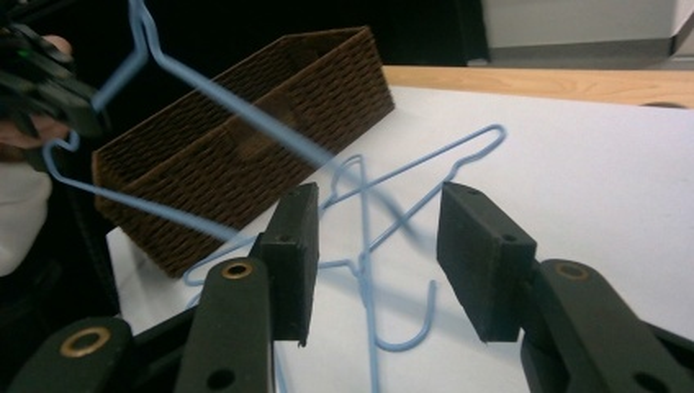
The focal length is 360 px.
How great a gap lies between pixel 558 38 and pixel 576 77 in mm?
1465

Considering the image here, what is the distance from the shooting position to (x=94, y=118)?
8.53 inches

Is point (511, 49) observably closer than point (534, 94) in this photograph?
No

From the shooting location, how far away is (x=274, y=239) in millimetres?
74

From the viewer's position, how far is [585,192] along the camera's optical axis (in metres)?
0.281

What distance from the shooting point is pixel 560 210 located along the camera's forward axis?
27.8cm

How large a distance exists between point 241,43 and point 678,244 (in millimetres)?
1105

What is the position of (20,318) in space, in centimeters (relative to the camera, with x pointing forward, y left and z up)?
(43.5, 40.1, -15.1)

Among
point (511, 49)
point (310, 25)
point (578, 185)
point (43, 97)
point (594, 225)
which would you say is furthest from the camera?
point (511, 49)

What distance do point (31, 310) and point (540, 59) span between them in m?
1.970

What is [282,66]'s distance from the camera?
65.7 cm

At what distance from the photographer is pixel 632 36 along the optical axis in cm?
142.2

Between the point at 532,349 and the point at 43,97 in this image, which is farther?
the point at 43,97

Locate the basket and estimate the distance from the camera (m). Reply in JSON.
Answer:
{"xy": [247, 164], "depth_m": 0.418}

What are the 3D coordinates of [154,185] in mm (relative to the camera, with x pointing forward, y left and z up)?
(369, 199, 11)

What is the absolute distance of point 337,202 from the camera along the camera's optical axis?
404 mm

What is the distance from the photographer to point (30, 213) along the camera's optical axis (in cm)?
37.3

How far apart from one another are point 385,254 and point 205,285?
0.864ft
